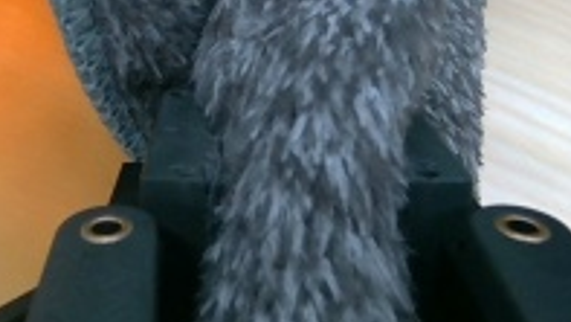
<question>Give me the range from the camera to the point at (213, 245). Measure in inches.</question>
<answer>3.0 inches.</answer>
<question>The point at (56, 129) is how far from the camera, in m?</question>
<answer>0.106 metres.</answer>
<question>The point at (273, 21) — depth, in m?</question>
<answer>0.085 metres.</answer>
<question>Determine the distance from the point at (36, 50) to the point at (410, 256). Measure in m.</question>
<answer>0.072 metres.</answer>
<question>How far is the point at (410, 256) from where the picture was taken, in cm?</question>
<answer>8.1 centimetres.</answer>
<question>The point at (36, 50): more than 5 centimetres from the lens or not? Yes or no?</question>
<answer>Yes.</answer>
